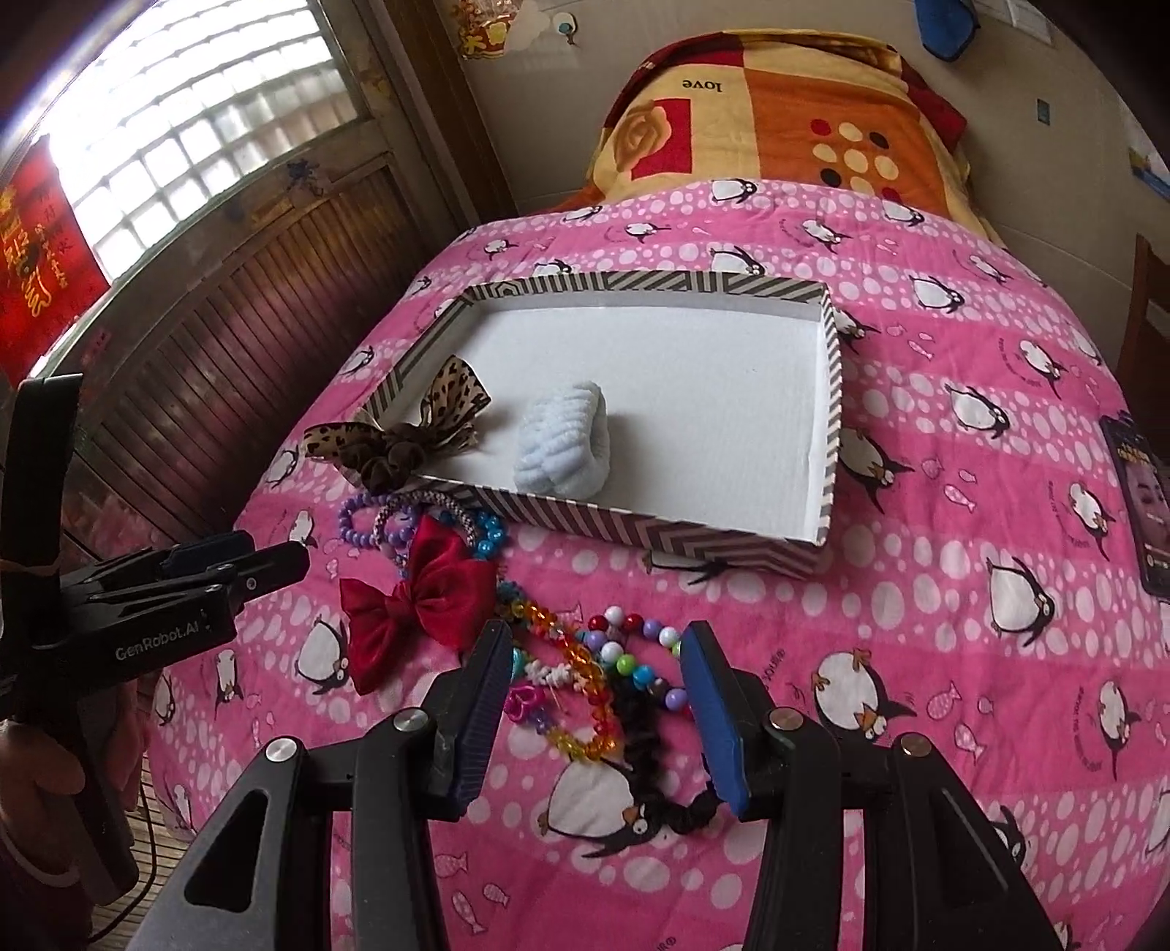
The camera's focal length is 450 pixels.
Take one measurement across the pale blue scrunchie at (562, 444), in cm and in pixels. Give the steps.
True span ≈ 5.2 cm
Edges: (518, 433), (609, 443)
Span in pixels = √((609 - 518)² + (443 - 433)²) = 92 px
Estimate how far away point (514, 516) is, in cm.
25.3
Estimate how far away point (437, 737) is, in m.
0.073
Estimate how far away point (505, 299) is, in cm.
39.4
